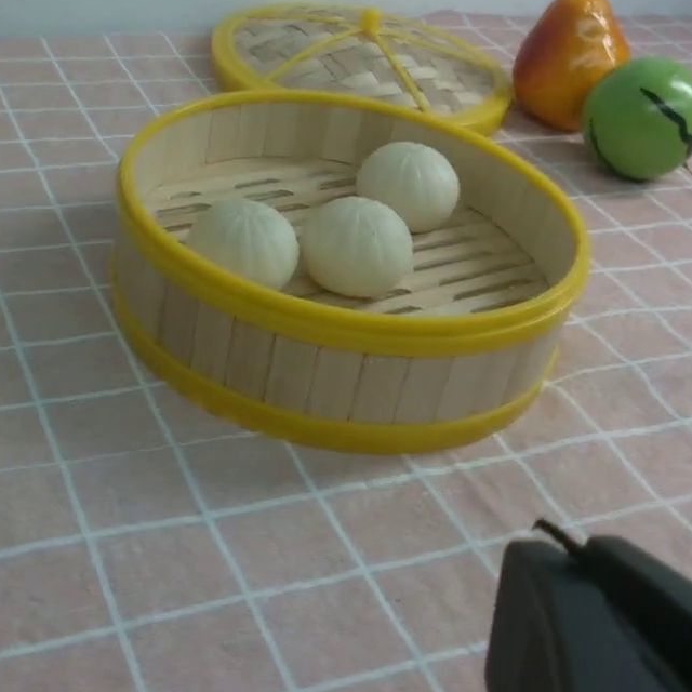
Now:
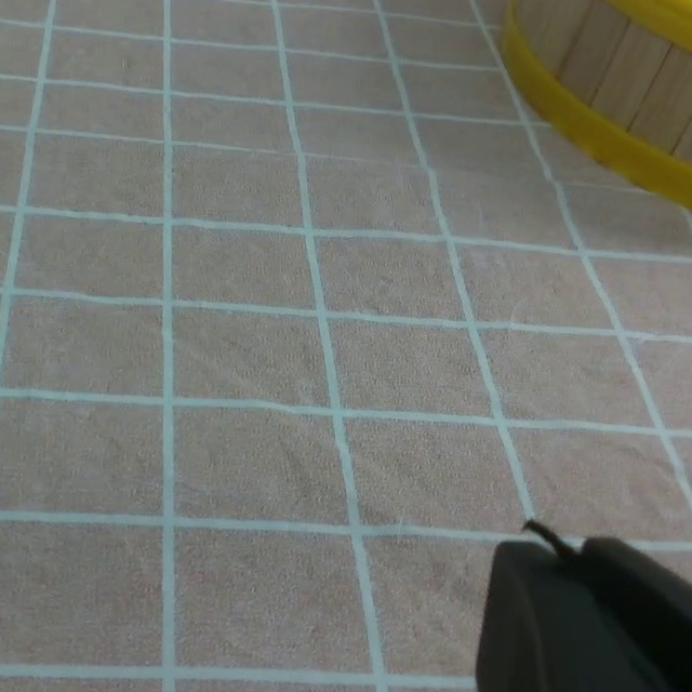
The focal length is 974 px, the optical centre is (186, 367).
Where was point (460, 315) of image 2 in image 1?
[107, 620]
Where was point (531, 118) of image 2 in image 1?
[148, 379]
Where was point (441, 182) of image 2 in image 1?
[75, 473]
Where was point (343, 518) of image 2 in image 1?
out of view
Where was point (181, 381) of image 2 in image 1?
out of view
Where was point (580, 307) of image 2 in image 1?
[211, 577]
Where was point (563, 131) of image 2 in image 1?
[177, 388]
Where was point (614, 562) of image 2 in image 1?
on the gripper
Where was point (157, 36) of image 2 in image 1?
out of view
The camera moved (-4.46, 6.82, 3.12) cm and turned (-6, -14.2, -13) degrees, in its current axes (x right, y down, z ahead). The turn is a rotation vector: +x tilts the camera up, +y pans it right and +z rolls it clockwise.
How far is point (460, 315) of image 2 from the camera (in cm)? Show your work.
In image 1: (107, 620)
Lens distortion: small
With the camera's turn undone = (107, 620) rotated by (6, 14.2, 13) degrees = (304, 518)
Disparity in y = 518 - 315 = 203 px
Pixels from centre = 518 - 367 = 151 px
Depth = (focal length · move down - pixels from centre · move ahead) / disparity = (974 · 6.82 - 151 · 3.12) / 203 = (6642.68 - 471.12) / 203 = 6171.56 / 203 = 30.4 cm
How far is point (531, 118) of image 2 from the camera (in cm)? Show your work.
In image 1: (148, 379)
Lens distortion: small
With the camera's turn undone = (148, 379) rotated by (6, 14.2, 13) degrees = (401, 295)
Disparity in y = 295 - 118 = 177 px
Pixels from centre = 295 - 367 = -72 px
Depth = (focal length · move down - pixels from centre · move ahead) / disparity = (974 · 6.82 - (-72) · 3.12) / 177 = (6642.68 - (-224.64)) / 177 = 6867.32 / 177 = 38.8 cm
